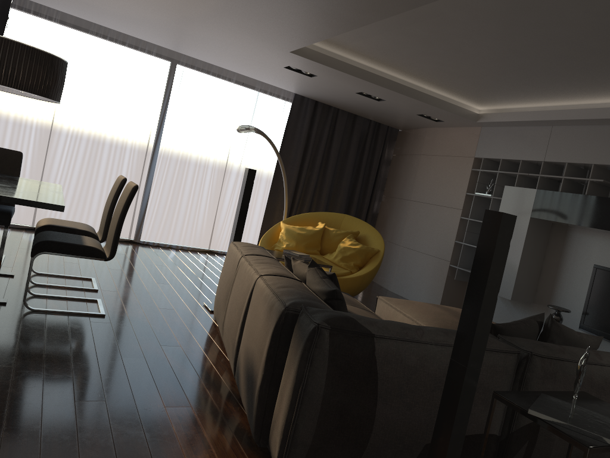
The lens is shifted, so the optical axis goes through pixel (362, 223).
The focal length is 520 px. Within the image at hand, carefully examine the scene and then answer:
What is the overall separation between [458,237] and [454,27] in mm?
3308

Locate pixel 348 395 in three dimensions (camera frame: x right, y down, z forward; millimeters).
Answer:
(-57, 695, 2129)

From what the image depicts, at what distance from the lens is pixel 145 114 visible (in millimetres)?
6756

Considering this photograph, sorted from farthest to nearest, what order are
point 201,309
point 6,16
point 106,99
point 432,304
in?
point 106,99 → point 6,16 → point 432,304 → point 201,309

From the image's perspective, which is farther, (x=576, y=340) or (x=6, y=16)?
(x=6, y=16)

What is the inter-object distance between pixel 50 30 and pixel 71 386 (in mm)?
5054

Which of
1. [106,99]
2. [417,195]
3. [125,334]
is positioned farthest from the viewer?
[417,195]

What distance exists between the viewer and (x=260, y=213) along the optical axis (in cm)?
791

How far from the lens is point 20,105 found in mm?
6008

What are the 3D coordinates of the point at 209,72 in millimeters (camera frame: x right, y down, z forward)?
(-2095, -2077, 7200)

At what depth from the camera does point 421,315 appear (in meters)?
4.28

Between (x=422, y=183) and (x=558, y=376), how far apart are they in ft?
17.4

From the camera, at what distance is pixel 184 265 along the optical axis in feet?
20.6

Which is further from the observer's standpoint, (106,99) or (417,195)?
(417,195)

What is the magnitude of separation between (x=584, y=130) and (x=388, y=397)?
431 cm

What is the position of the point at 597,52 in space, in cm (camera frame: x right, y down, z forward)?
(177, -129, 396)

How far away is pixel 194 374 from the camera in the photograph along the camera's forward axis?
3.05m

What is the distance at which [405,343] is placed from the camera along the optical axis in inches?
88.5

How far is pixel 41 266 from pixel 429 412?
4050 millimetres

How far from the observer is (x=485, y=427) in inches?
84.2

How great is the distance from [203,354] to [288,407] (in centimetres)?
148

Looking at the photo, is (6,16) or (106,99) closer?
(6,16)

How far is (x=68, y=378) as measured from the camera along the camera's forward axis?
2650mm
